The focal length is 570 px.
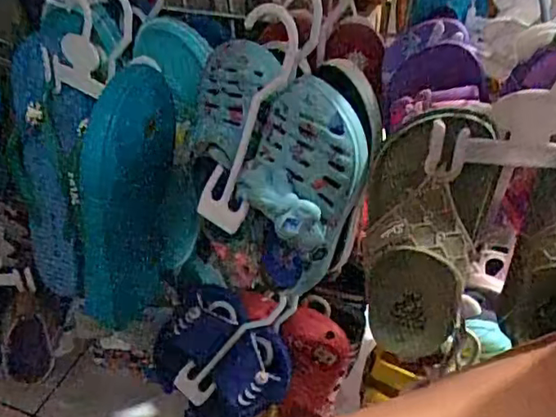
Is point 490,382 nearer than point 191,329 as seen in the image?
Yes

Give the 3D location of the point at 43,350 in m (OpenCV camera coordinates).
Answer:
(-0.290, 0.176, 0.707)

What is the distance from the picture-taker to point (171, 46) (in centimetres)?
47.9

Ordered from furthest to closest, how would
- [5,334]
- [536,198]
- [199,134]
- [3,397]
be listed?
[3,397] > [5,334] > [199,134] > [536,198]

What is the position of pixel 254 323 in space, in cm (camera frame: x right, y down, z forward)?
(-2.5, 12.2, 60.6)

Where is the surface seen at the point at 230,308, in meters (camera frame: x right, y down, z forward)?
(-0.051, 0.107, 0.610)

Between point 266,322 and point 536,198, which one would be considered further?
point 266,322

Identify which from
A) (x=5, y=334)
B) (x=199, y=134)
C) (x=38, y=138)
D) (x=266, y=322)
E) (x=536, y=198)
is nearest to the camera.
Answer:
(x=536, y=198)

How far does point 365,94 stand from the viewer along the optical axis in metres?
0.45

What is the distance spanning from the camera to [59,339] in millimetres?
706

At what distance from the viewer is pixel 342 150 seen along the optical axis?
38.1 cm

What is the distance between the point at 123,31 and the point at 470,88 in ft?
0.98

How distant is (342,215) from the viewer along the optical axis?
15.86 inches

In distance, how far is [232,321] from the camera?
60.9cm

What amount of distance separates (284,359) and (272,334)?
0.093 feet

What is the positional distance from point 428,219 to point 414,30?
0.16 metres

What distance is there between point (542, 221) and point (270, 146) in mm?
195

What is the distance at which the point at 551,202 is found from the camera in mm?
383

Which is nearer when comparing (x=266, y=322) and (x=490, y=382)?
(x=490, y=382)

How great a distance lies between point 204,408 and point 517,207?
0.39 meters

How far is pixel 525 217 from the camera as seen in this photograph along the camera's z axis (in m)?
0.39

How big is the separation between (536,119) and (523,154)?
0.02m

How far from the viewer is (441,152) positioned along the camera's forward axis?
346 millimetres
